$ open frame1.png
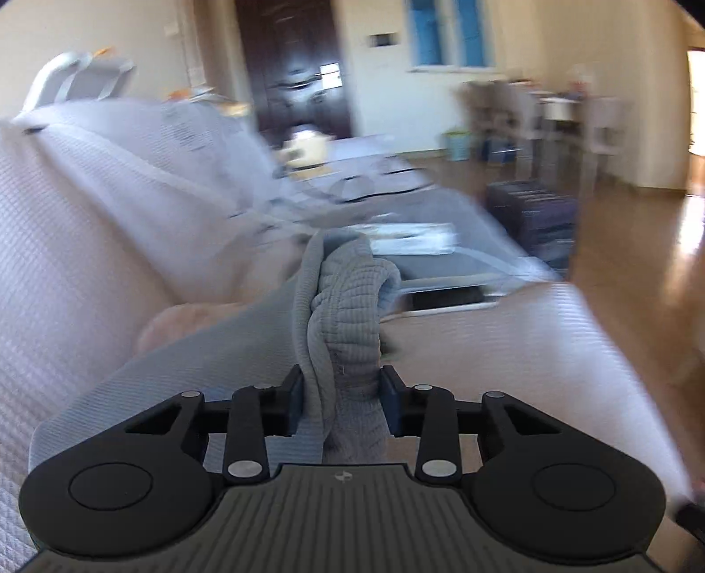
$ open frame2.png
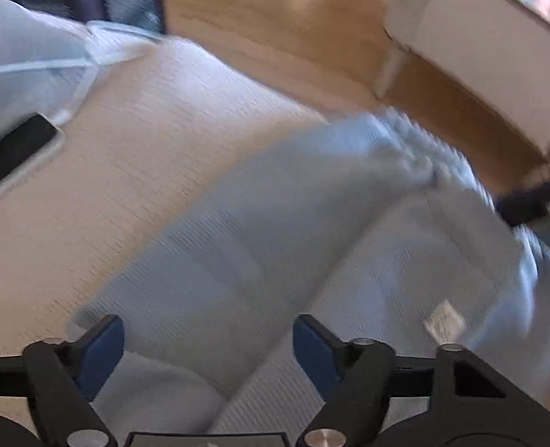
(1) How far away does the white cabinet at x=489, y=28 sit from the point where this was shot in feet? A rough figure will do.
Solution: Approximately 2 feet
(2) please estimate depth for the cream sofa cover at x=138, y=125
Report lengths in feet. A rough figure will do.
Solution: Approximately 1 foot
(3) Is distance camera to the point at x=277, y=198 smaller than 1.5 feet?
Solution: Yes
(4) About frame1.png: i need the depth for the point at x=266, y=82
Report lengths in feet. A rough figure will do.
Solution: Approximately 10 feet
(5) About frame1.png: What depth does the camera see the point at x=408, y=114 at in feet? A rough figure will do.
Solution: Approximately 11 feet
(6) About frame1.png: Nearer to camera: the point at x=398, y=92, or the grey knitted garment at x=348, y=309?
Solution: The grey knitted garment at x=348, y=309
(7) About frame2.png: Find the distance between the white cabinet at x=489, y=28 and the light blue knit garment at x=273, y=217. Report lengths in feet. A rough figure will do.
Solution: Approximately 2 feet
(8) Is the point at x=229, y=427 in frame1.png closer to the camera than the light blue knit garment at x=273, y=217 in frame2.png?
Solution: Yes
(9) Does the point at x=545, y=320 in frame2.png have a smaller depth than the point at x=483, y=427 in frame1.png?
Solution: No
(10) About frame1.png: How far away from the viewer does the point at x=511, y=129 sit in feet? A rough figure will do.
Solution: Approximately 8 feet
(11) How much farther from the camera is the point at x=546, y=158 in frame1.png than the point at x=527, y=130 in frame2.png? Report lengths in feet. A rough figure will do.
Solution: 5 feet
